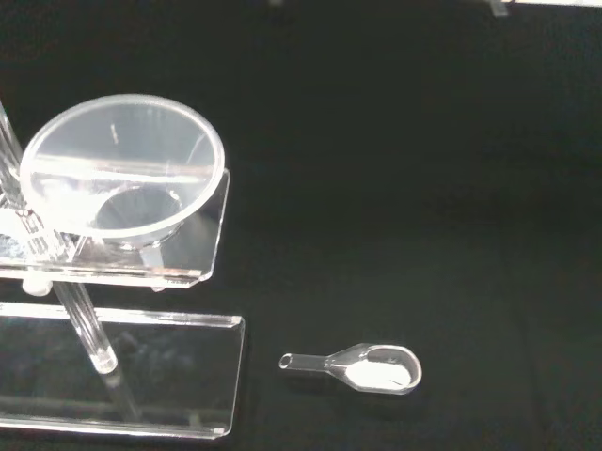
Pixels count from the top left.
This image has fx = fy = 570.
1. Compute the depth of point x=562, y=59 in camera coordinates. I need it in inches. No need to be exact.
29
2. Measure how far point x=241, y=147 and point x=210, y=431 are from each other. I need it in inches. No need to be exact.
12
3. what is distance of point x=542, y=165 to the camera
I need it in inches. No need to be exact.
24
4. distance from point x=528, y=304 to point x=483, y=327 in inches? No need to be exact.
2
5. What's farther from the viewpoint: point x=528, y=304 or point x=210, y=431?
point x=528, y=304
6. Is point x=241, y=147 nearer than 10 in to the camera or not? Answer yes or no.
No.
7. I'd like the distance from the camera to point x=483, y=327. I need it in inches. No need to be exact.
19
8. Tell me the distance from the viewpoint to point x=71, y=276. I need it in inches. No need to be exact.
11
